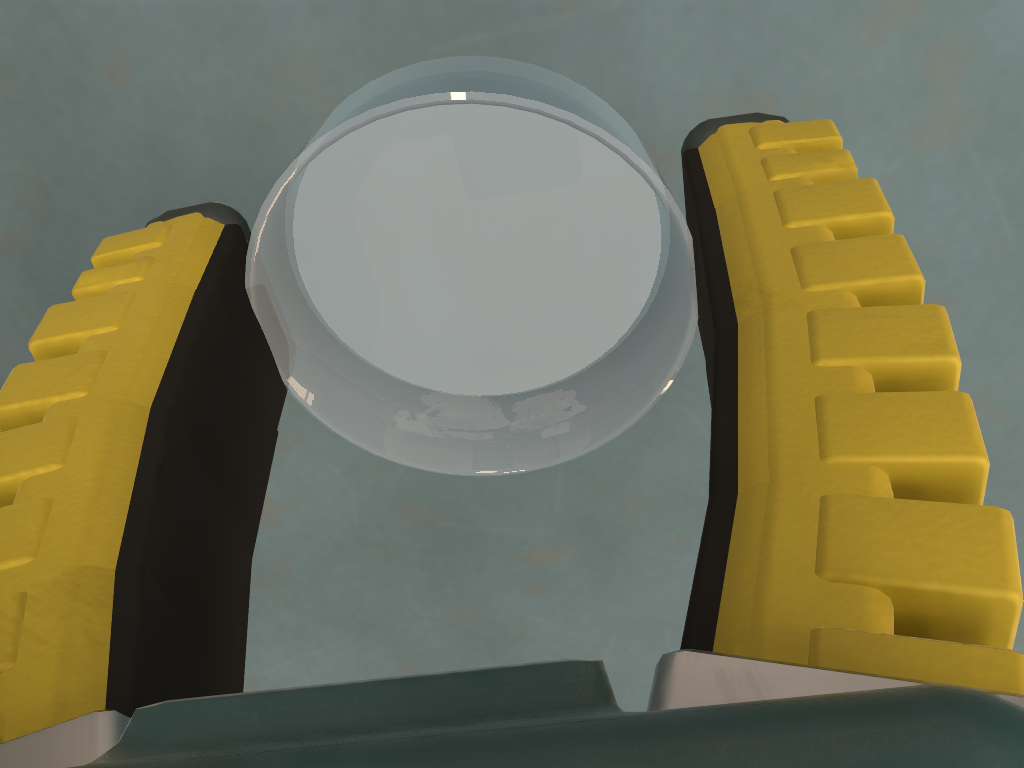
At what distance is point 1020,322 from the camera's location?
29.1 cm

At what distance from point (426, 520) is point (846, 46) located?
204 mm

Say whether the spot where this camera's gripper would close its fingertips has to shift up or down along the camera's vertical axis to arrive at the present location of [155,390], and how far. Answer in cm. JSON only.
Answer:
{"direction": "down", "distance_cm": 1.8}

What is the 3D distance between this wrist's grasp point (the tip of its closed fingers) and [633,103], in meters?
0.127

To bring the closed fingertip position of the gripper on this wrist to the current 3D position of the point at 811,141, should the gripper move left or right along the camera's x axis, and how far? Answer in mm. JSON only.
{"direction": "right", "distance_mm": 43}

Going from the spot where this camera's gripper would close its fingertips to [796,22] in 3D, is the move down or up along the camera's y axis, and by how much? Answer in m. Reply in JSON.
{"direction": "up", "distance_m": 0.071}

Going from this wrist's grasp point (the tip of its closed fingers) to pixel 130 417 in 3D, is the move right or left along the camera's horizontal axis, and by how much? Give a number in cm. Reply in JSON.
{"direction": "left", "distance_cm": 3.4}

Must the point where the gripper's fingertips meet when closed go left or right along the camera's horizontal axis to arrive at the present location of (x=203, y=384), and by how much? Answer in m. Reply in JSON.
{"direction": "left", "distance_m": 0.031}

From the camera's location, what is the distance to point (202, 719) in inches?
2.39

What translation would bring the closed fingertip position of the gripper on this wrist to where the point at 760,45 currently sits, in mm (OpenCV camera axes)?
(67, -67, 99)

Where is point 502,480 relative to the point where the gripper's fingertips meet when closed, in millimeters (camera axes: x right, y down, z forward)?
(2, 50, 193)

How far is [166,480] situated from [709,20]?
190mm

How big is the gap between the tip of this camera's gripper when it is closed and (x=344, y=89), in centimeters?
12.7

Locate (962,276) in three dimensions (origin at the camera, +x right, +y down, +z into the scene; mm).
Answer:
(132, -31, 280)

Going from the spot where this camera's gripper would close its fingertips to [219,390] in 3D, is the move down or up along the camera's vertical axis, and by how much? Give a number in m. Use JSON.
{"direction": "down", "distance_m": 0.018}

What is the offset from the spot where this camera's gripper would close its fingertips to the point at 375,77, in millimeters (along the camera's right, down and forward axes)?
(-29, -61, 104)

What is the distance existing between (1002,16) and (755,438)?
20.5 cm

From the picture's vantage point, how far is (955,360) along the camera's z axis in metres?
0.083

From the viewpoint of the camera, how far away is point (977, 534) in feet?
0.222

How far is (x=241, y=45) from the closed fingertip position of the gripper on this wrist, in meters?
0.135
